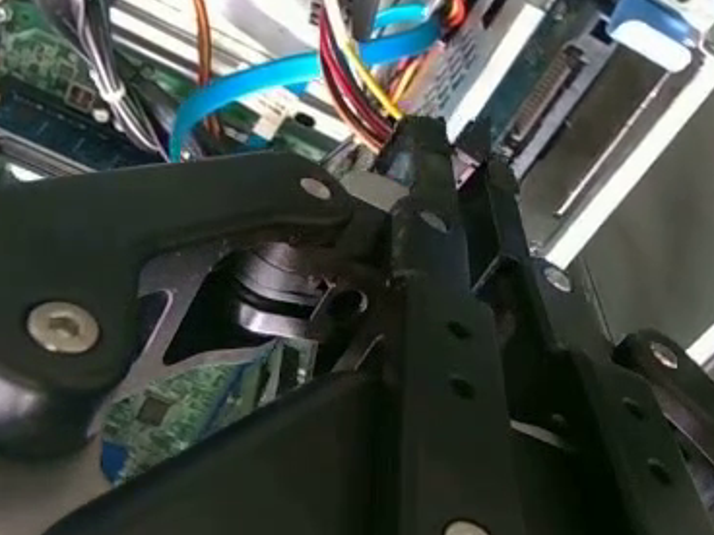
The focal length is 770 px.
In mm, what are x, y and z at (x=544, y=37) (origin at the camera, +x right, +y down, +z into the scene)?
(42, -52, 168)

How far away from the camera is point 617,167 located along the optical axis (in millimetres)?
174

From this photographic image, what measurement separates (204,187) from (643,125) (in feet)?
0.360

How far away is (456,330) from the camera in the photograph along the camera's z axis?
9.3 cm

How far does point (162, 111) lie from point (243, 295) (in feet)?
0.563

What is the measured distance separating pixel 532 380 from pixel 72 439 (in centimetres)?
6.3

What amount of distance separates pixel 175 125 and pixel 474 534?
5.99 inches

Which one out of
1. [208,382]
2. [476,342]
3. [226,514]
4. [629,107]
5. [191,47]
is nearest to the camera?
[226,514]

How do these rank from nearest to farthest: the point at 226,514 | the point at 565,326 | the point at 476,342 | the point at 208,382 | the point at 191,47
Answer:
the point at 226,514
the point at 476,342
the point at 565,326
the point at 191,47
the point at 208,382

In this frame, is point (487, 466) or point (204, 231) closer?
point (487, 466)

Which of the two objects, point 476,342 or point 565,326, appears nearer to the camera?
point 476,342

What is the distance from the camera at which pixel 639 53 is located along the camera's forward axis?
0.521 feet

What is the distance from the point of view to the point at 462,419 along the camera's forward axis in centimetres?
7.8

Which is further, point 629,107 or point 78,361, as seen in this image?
point 629,107

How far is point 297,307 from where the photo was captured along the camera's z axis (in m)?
0.111

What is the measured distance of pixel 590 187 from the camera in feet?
0.585

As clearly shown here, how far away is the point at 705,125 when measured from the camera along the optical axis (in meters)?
0.255

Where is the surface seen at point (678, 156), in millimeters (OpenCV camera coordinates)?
(114, -39, 265)

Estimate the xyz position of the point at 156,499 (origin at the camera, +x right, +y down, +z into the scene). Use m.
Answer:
(-0.016, 0.019, 0.065)

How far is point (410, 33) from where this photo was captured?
0.694 feet

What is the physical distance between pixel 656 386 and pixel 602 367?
0.058 ft

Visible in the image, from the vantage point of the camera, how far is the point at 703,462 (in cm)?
10.6

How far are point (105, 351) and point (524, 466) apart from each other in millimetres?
46
